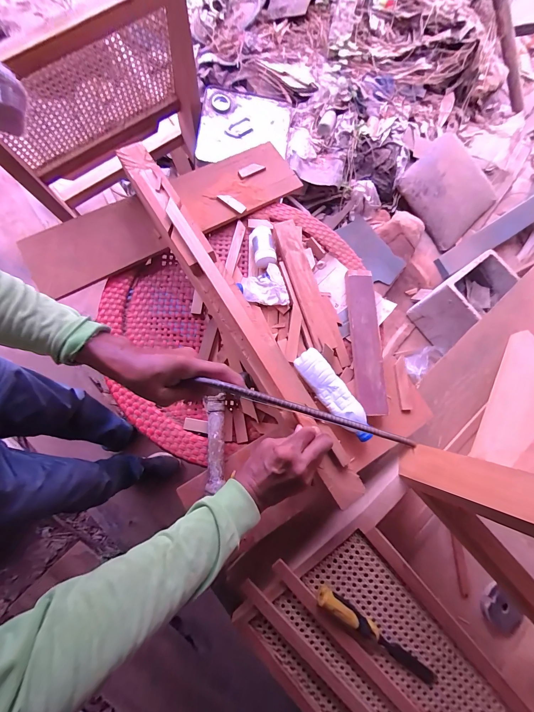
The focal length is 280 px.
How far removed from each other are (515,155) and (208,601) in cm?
276.0

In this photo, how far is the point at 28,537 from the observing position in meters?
1.195

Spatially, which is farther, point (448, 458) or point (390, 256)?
point (390, 256)

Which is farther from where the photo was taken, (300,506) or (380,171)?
(380,171)

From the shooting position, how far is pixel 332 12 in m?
1.326

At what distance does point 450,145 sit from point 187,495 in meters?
1.927

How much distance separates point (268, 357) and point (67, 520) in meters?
1.311

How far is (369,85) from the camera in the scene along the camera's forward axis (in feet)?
4.544

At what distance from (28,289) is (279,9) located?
1900mm

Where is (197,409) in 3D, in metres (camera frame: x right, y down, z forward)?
(-0.139, 0.107, 0.564)

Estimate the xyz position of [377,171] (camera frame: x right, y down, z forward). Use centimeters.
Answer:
(53.4, -89.6, 137.4)

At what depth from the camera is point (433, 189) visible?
1.381m

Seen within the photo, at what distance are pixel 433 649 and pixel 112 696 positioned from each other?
4.971 feet

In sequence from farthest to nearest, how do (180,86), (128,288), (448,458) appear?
(180,86) → (128,288) → (448,458)

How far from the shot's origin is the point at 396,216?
4.735 ft

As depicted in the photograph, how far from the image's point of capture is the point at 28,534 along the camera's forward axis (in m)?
1.202

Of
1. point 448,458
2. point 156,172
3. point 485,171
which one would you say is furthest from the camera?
point 485,171

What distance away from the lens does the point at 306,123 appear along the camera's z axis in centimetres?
131.7

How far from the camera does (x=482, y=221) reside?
1506 mm

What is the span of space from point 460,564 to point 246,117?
1.163 meters

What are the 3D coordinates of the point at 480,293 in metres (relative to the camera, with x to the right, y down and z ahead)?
(0.961, -0.280, 1.277)

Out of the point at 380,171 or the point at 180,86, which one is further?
the point at 380,171

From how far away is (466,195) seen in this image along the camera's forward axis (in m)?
1.454
